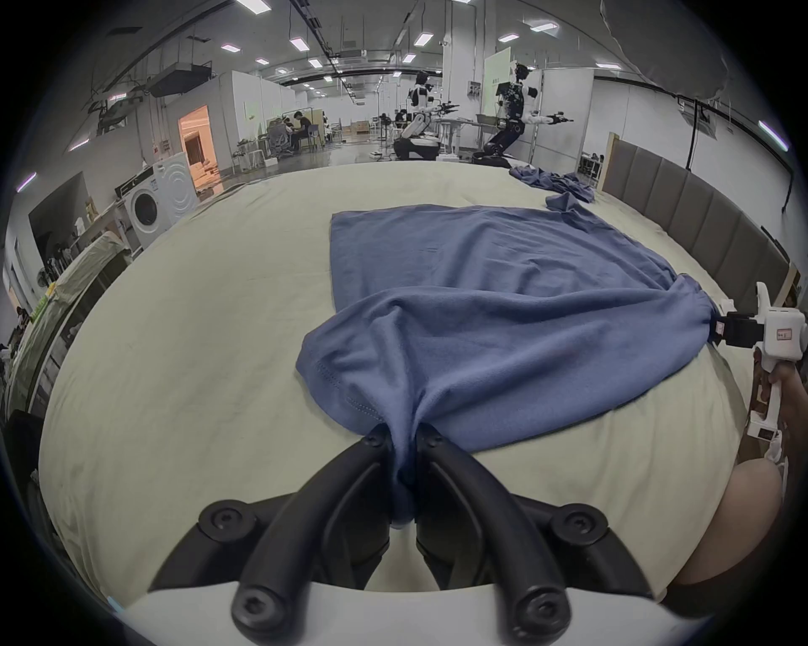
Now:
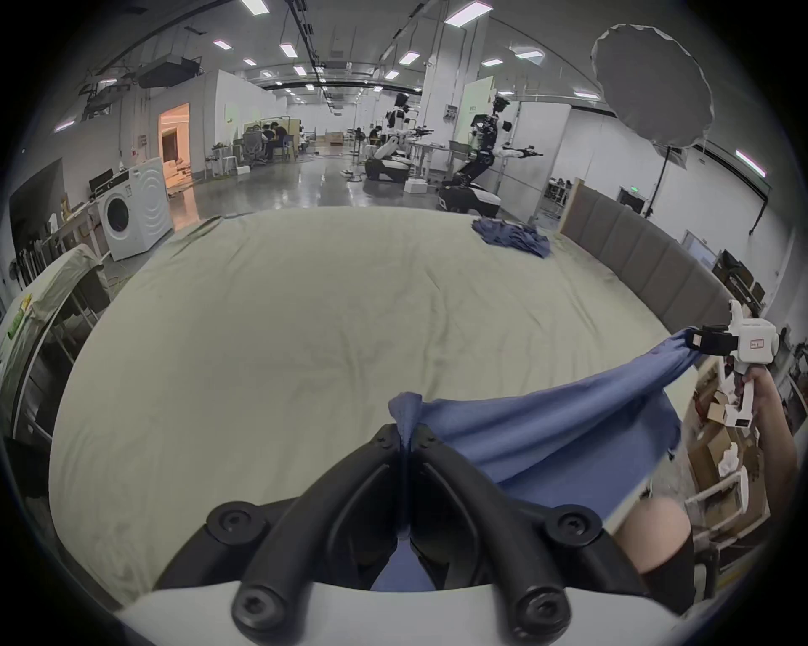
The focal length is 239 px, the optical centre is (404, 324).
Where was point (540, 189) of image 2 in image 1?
[574, 158]
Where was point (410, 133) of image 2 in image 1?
[435, 110]
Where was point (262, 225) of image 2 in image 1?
[283, 182]
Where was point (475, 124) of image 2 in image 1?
[500, 93]
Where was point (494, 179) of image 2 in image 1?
[527, 151]
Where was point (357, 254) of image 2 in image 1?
[382, 188]
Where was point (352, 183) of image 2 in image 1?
[381, 162]
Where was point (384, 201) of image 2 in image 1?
hidden
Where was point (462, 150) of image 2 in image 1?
[490, 123]
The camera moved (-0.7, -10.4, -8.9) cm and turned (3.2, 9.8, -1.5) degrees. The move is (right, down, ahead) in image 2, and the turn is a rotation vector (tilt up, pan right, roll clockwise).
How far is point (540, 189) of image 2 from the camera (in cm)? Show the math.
Match in image 1: (574, 158)
Lens distortion: too large to triangulate
Estimated depth ≈ 233.2 cm
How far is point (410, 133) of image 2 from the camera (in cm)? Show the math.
Match in image 1: (435, 110)
Lens distortion: too large to triangulate
Estimated depth ≈ 300.4 cm
